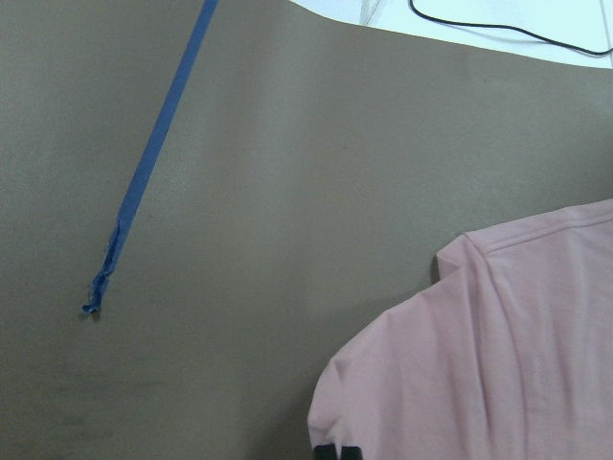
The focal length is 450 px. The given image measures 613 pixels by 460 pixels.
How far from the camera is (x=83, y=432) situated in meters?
0.21

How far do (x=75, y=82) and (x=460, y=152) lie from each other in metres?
0.27

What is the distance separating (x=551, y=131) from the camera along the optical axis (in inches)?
12.43

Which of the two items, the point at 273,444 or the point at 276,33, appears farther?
the point at 276,33

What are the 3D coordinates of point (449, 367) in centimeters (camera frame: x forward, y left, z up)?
(24.0, -7.7, -7.3)

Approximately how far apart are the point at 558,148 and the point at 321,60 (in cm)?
17.9

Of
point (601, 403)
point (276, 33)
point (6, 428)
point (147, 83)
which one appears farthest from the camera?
point (276, 33)

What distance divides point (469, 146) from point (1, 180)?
29.9 cm

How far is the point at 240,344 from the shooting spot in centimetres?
23.7

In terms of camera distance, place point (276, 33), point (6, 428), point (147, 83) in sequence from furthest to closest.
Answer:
point (276, 33), point (147, 83), point (6, 428)

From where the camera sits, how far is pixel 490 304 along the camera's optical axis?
0.26 metres

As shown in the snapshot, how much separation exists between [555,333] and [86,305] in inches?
10.20

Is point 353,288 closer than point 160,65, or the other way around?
point 353,288

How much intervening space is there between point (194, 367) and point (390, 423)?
0.337 feet

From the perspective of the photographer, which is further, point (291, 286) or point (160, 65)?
point (160, 65)

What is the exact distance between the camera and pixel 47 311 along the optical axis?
23.6cm

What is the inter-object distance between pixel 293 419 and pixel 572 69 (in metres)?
0.33

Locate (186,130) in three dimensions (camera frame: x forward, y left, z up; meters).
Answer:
(0.292, 0.079, 0.067)

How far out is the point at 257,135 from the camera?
29.5 cm

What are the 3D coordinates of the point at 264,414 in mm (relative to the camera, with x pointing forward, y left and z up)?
(223, 21, -91)

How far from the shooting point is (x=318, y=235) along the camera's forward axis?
0.878ft

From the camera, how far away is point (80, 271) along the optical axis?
9.72 inches

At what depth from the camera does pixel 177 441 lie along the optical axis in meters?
0.21
